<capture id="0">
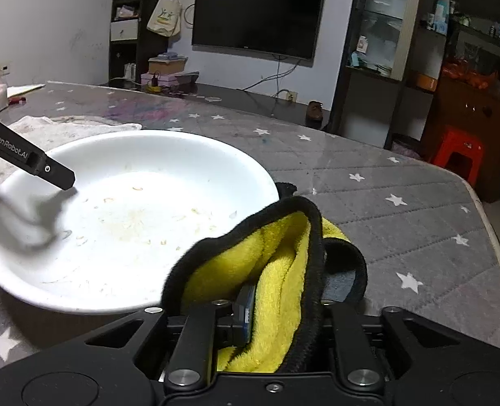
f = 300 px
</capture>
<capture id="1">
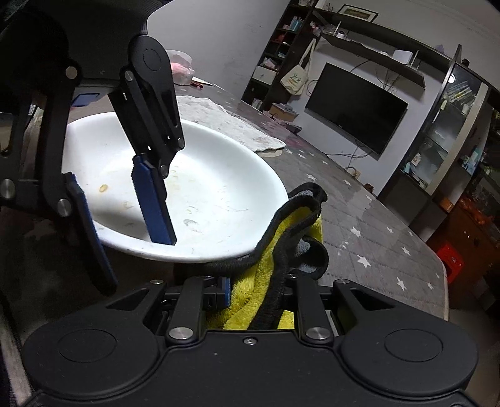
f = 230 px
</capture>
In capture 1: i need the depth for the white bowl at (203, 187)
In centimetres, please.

22.4

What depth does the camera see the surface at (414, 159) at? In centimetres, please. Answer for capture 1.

152.5

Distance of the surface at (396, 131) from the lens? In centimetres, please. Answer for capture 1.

188.7

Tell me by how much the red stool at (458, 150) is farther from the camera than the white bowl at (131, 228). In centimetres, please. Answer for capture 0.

135.1

